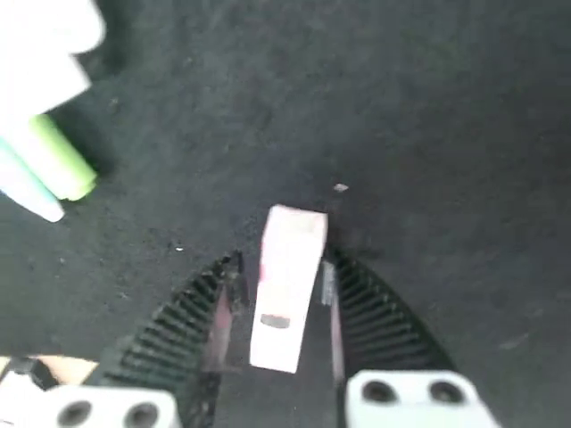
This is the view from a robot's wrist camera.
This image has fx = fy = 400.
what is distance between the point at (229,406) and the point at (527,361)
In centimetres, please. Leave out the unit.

14.0

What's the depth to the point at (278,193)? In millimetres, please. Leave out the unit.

121

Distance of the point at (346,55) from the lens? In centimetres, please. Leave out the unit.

9.6

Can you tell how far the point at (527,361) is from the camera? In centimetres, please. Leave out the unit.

14.4

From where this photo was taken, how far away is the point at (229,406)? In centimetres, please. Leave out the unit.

21.0

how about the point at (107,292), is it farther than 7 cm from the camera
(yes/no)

yes

